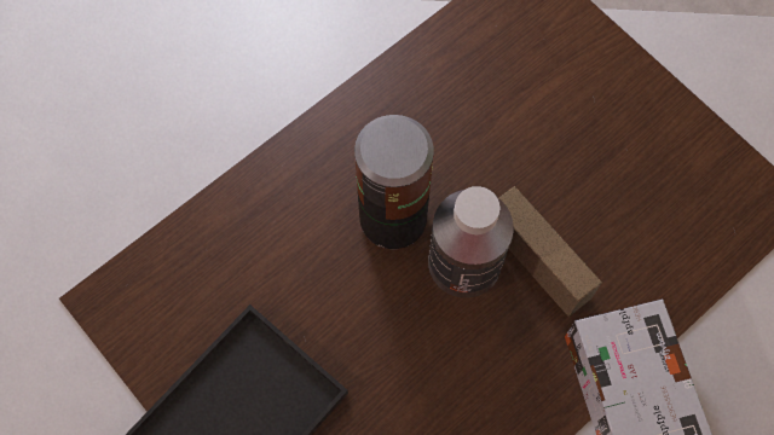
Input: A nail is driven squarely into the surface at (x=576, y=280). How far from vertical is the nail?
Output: 0°
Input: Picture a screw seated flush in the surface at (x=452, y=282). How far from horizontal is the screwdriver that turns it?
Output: 0°
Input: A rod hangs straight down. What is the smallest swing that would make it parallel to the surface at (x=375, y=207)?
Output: 0°
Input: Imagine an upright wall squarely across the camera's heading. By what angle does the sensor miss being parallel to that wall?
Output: 69°
